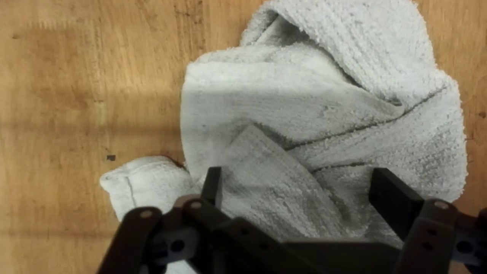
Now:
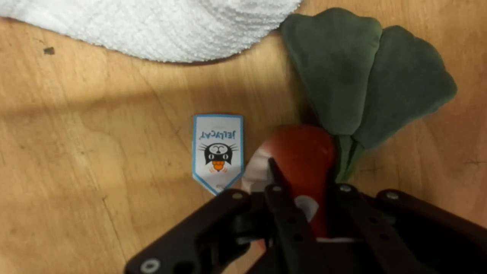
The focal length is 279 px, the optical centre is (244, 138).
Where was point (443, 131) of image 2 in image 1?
out of view
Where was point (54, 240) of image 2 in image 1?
out of view
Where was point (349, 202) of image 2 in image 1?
on the gripper
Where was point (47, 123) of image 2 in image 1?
[91, 212]
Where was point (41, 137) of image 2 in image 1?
[82, 223]
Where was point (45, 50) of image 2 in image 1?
[108, 156]
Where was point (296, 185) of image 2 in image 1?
moved
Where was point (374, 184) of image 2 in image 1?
out of view
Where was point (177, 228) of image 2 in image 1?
on the gripper
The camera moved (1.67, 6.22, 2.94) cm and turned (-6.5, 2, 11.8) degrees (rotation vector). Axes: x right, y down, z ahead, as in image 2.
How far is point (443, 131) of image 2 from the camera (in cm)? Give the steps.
Match in image 1: out of view, so can't triangulate
Estimated depth ≈ 20.1 cm
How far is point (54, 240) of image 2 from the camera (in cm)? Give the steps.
Match in image 1: out of view, so can't triangulate
Estimated depth ≈ 19.3 cm
